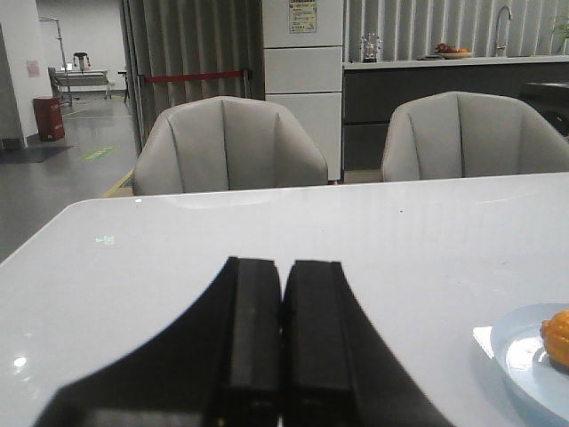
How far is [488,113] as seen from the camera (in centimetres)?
112.6

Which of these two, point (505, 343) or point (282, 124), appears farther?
point (282, 124)

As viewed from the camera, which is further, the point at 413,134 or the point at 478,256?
the point at 413,134

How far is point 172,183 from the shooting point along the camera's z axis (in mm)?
1091

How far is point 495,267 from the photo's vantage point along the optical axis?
22.25 inches

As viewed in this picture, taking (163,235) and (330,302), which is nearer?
(330,302)

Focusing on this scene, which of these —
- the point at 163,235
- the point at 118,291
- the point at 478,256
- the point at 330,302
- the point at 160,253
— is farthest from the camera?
the point at 163,235

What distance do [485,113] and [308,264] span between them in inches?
45.83

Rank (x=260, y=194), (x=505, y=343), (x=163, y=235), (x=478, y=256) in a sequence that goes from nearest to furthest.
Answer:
(x=505, y=343) → (x=478, y=256) → (x=163, y=235) → (x=260, y=194)

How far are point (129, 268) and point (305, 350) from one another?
1.887 feet

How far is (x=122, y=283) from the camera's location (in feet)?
1.847

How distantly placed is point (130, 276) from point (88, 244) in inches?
6.10

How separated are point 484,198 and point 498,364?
50.6 centimetres

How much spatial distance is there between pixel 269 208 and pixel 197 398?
2.489 ft

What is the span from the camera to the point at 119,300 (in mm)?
524

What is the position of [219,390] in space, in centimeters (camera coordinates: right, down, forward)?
(-1.0, 3.1, 6.9)

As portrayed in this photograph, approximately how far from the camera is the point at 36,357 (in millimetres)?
427

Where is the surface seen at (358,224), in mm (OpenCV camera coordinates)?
(122, 51, 726)

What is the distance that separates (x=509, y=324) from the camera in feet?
1.402

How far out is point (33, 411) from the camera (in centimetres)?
35.9

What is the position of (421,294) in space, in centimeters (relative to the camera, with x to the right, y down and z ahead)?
(15.9, 11.7, 51.0)

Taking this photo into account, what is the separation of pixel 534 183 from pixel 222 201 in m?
0.638

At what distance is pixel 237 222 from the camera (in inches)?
29.84
